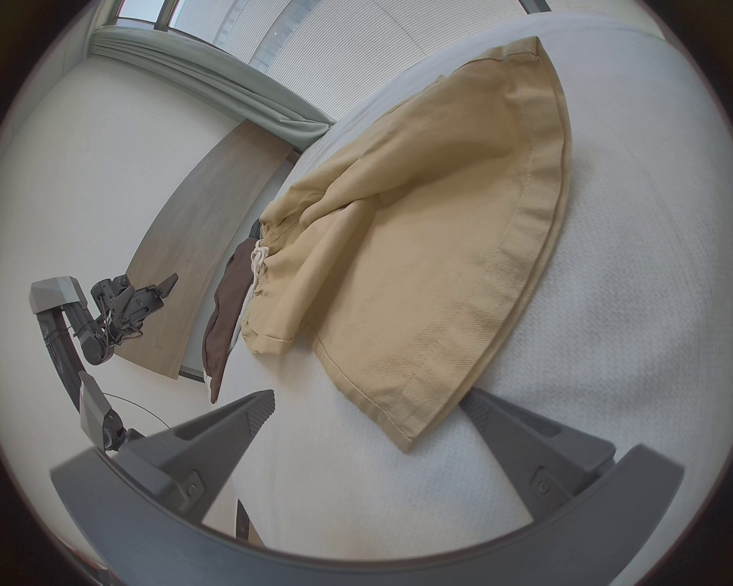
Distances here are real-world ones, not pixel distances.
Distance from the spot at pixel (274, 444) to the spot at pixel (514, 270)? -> 0.215 meters
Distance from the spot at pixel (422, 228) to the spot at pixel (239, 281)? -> 0.447 meters
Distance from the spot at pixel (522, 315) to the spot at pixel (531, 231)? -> 0.038 meters
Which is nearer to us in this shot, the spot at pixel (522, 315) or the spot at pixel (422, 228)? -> The spot at pixel (522, 315)
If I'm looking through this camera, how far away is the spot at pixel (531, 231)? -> 0.069 meters
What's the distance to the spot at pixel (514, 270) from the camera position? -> 0.070 meters
